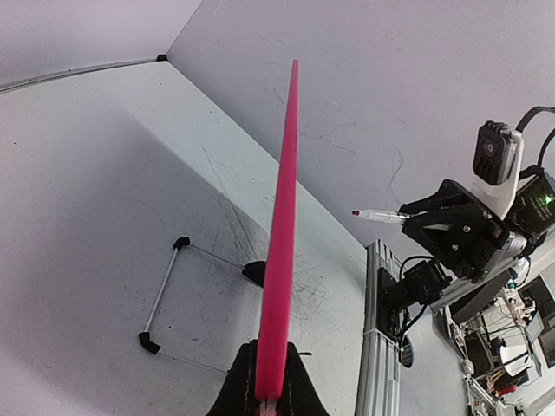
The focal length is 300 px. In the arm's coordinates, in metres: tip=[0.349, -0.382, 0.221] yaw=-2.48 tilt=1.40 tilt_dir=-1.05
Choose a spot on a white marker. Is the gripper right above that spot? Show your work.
White marker: at (390, 217)
Going straight down, the gripper lands at: (121, 407)
Offset right in the picture ≈ 0.112 m
Offset up in the picture ≈ 0.134 m
Picture right, in the arm's axes = (cos(yaw), sin(yaw)) = (cos(-2.48), sin(-2.48)) = (-0.789, -0.614)
Picture up, in the arm's axes = (-sin(yaw), cos(yaw)) = (0.614, -0.789)
Move = offset right × picture right + offset up × picture up = 0.112 × (-0.789, -0.614) + 0.134 × (0.614, -0.789) = (-0.006, -0.174) m
New position = tip + move = (0.349, -0.382) + (-0.006, -0.174) = (0.343, -0.556) m
Length of the move = √((-0.006)² + (-0.174)²) = 0.174 m
Lined up (within 0.02 m)? 0.174 ≥ 0.02, so no
